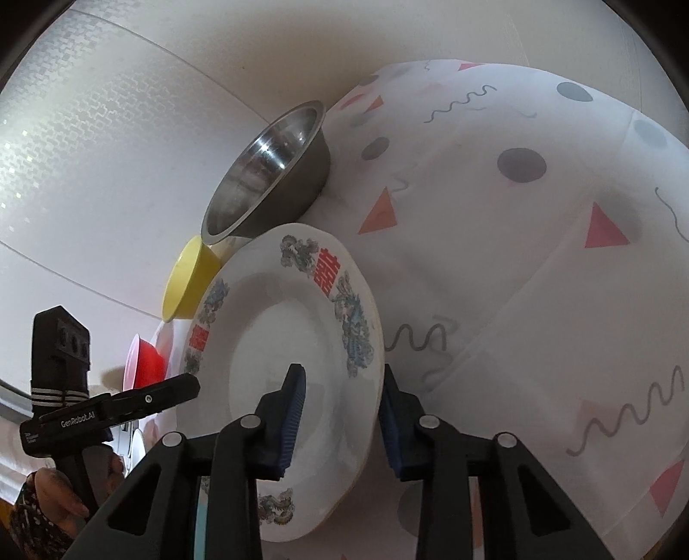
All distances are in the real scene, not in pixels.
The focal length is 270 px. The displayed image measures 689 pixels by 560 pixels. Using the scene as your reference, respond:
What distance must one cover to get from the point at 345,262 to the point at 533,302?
0.085m

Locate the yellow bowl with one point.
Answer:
[190, 276]

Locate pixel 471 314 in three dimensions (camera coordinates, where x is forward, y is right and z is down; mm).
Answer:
(106, 58, 6)

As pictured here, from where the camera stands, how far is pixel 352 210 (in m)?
0.183

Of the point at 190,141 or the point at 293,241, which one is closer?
the point at 293,241

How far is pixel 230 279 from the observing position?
7.56 inches

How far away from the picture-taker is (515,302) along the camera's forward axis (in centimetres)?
9.5

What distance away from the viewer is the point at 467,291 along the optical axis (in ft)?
0.364

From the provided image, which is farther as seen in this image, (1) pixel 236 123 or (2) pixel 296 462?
(1) pixel 236 123

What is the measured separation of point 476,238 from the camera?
11.7 cm

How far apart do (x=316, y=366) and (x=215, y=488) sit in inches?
3.79

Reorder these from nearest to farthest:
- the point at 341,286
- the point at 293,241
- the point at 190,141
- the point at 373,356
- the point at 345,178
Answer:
1. the point at 373,356
2. the point at 341,286
3. the point at 293,241
4. the point at 345,178
5. the point at 190,141

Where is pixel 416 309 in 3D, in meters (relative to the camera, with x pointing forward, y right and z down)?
(0.124, 0.037, 0.004)

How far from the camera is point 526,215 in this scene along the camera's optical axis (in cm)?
10.3

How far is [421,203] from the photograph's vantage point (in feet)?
0.480

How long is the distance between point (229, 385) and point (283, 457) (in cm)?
14.0

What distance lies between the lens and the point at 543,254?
92 mm

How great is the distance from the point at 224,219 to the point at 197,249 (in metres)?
0.061
